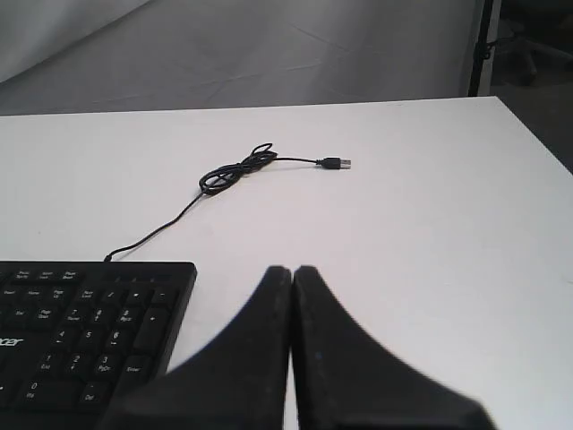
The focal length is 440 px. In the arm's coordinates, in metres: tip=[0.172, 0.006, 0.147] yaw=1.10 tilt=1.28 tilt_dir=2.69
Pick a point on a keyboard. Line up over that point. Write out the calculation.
Keyboard: at (90, 329)
Going straight down, the gripper lands: below the image
Error right in the image: about -0.143 m
Error up in the image: about 0.116 m
Image right, in the arm's axes = (cos(yaw), sin(yaw)) = (cos(1.10), sin(1.10)) = (0.454, 0.891)
Image up, in the arm's axes = (-sin(yaw), cos(yaw)) = (-0.891, 0.454)
Move = error right * image right + error up * image up = -0.143 * (0.454, 0.891) + 0.116 * (-0.891, 0.454) = (-0.168, -0.075) m
Goal = tip + move = (0.172, 0.006) + (-0.168, -0.075) = (0.004, -0.069) m
Length of the move = sqrt((-0.168)^2 + (-0.075)^2) = 0.184 m
Lined up before the move (within 0.02 m)? 0.184 >= 0.02, so no
